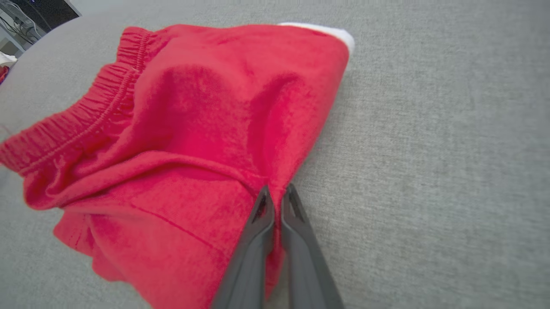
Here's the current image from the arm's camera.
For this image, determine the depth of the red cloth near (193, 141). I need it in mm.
128 millimetres
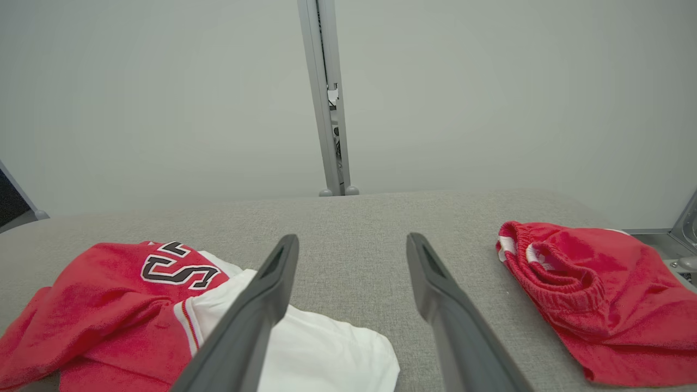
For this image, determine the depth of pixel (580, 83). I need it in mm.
568 millimetres
